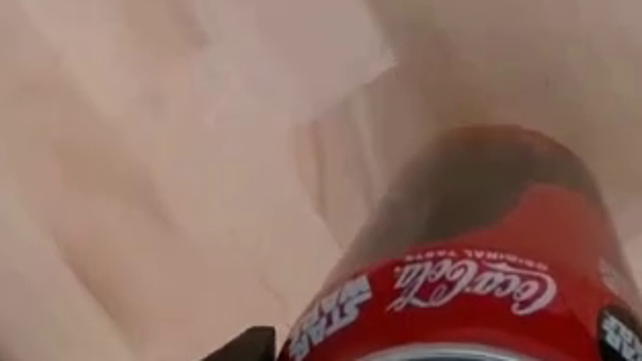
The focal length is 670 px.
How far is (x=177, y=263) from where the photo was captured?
0.759 feet

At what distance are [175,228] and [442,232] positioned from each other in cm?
14.7

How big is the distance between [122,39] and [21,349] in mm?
128

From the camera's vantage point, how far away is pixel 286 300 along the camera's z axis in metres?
0.22

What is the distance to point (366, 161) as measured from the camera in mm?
202

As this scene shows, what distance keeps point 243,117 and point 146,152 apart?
0.04 m

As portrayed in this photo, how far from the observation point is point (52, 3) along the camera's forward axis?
218mm

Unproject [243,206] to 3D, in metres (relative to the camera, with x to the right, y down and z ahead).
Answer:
(-0.024, 0.009, 0.218)

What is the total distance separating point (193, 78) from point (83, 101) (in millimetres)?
39

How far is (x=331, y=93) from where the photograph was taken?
0.654ft

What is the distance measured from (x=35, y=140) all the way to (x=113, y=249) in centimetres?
4.3

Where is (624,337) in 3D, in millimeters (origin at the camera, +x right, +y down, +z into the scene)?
(39, 20, 79)

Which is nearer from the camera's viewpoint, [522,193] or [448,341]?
[448,341]

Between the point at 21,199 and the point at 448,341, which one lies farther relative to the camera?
the point at 21,199

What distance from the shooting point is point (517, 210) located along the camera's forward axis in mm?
104

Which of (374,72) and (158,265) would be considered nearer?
(374,72)

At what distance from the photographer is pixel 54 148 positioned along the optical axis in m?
0.23

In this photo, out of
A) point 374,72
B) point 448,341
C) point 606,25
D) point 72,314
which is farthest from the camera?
point 72,314

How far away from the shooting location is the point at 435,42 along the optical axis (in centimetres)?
18.6

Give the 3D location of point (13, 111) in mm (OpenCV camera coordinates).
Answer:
(-98, -21, 233)

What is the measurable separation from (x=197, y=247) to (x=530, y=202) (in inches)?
5.56

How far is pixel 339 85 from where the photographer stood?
0.649 feet

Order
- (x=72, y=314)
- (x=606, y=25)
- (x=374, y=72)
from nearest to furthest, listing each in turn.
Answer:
1. (x=606, y=25)
2. (x=374, y=72)
3. (x=72, y=314)
